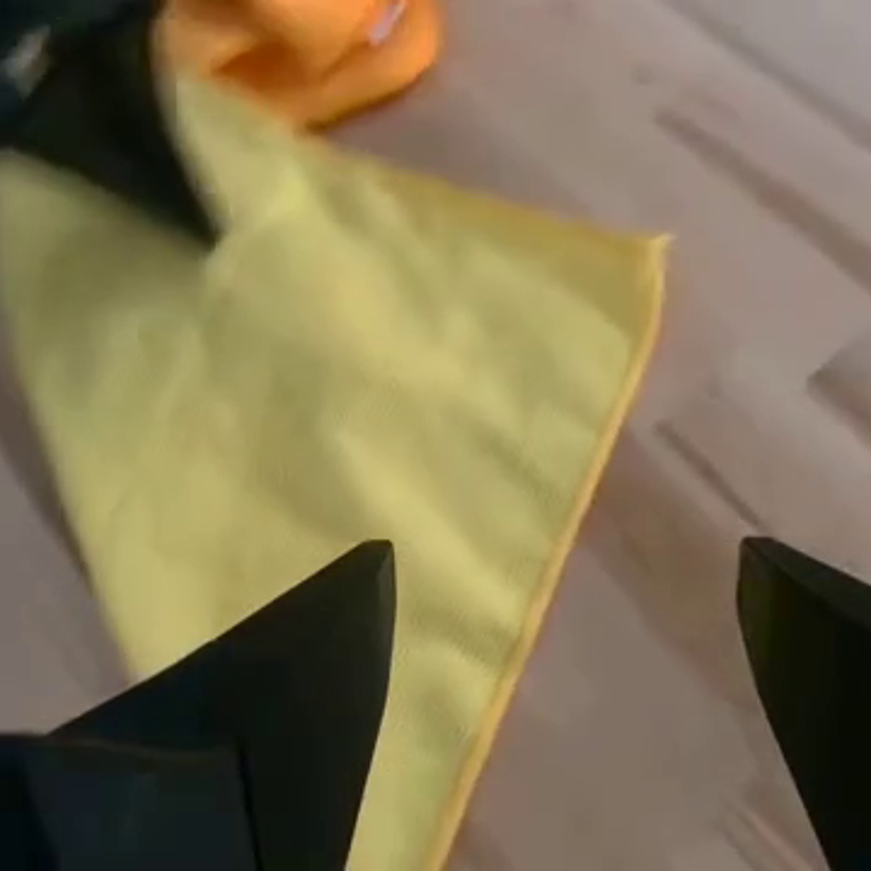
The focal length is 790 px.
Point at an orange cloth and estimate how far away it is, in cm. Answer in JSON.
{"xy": [322, 56], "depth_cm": 30.7}
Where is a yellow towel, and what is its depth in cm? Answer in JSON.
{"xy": [344, 383], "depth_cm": 27.5}
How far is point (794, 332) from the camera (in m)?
0.268
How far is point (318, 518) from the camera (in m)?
0.261
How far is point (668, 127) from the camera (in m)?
0.298
